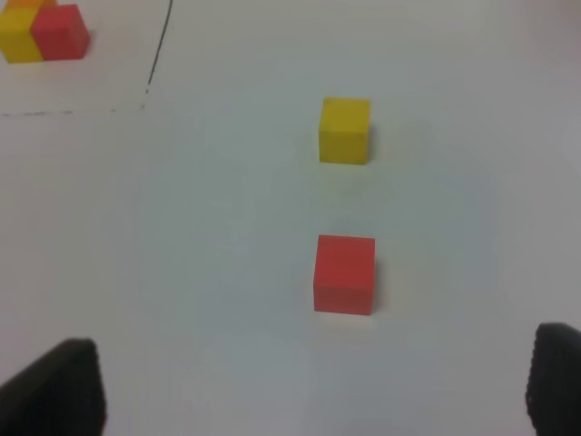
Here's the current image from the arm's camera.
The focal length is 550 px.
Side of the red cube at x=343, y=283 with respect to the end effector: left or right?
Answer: right
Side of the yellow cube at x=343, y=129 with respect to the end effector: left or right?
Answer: right
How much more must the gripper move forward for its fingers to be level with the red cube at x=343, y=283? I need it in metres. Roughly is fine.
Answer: The red cube at x=343, y=283: 0.22 metres.
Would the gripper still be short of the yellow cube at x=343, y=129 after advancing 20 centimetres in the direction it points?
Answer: Yes
